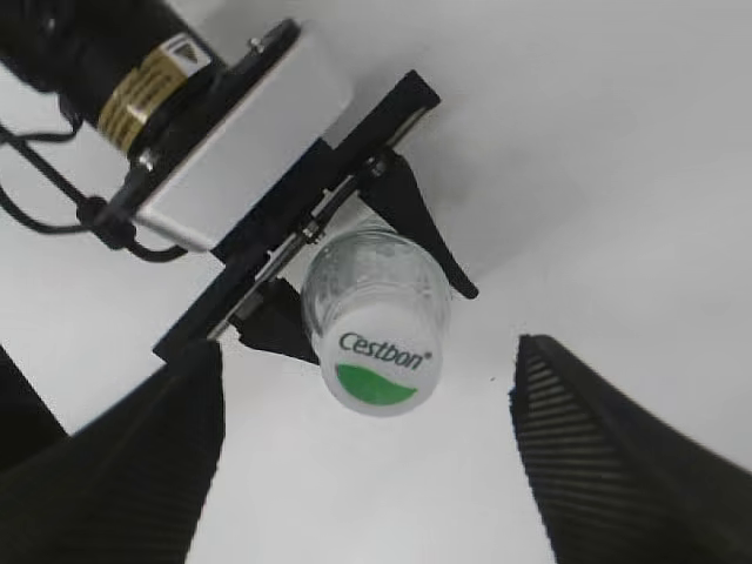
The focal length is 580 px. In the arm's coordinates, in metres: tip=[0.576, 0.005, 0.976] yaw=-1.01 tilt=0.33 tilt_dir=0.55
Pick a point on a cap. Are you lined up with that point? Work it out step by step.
Cap: pixel (384, 364)
Spot straight below the gripper: (371, 354)
Error right in the picture ~ 0.003 m
Error up in the picture ~ -0.003 m
Picture right, in the arm's axes = (cos(yaw), sin(yaw)) = (cos(-1.01), sin(-1.01)) = (0.532, -0.847)
Picture up, in the arm's axes = (-sin(yaw), cos(yaw)) = (0.847, 0.532)
Move = error right * picture right + error up * picture up = 0.003 * (0.532, -0.847) + (-0.003) * (0.847, 0.532) = (-0.001, -0.004) m
Target = tip + move = (0.576, 0.005) + (-0.001, -0.004) = (0.575, 0.001) m
Length of the move = sqrt((-0.001)**2 + (-0.004)**2) = 0.004 m
Lined up (within 0.02 m)? 0.004 < 0.02, so yes
